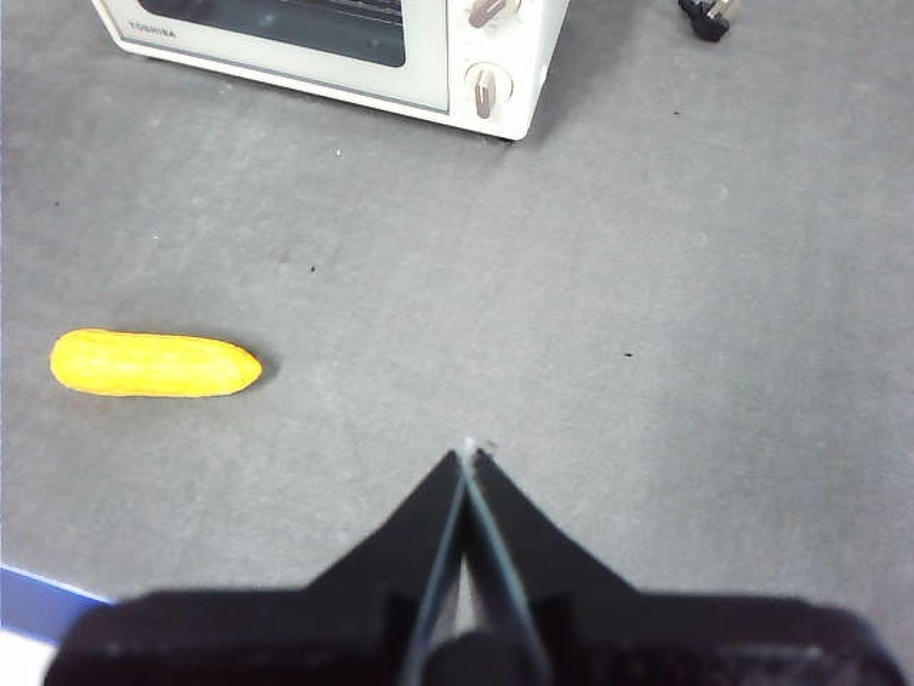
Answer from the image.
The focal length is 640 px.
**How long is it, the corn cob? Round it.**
approximately 14 centimeters

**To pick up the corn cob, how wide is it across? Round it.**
approximately 4 centimeters

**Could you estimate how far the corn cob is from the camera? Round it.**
approximately 42 centimeters

